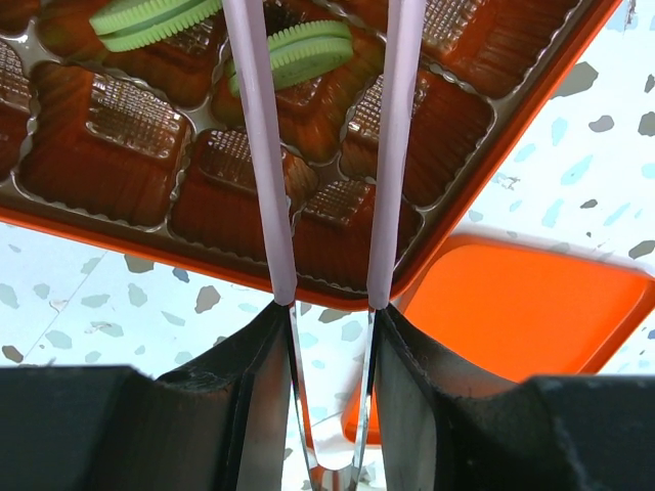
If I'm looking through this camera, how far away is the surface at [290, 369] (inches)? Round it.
5 in.
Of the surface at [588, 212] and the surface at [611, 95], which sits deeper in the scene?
The surface at [588, 212].
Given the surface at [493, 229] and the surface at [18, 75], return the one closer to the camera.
The surface at [18, 75].
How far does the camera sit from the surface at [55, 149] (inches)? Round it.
5 in.
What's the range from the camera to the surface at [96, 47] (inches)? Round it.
4 in.
